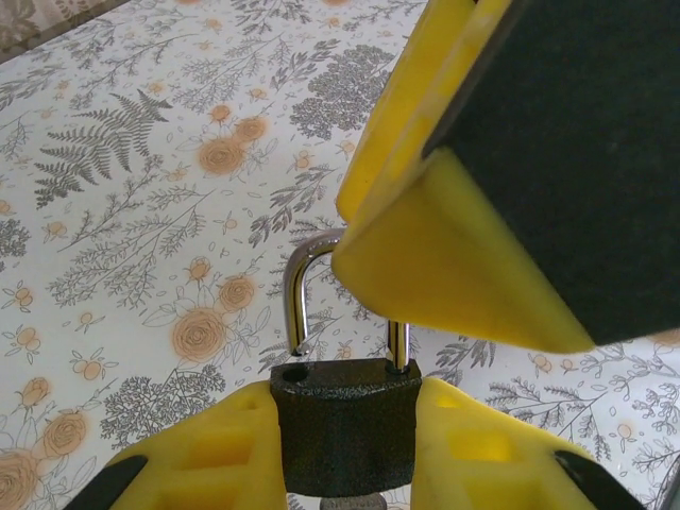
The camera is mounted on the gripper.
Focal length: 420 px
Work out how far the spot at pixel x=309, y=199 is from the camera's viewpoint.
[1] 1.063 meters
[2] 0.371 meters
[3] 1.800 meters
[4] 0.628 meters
2
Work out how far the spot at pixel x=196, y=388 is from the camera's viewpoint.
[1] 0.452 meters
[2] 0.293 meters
2
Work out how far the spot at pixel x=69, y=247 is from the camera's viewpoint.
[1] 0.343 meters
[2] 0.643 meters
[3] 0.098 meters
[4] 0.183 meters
1
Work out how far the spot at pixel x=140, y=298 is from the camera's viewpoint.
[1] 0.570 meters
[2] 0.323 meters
2
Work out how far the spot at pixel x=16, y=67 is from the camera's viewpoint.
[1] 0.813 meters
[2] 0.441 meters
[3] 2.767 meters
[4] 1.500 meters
2
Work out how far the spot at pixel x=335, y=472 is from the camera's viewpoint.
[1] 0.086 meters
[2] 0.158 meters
1
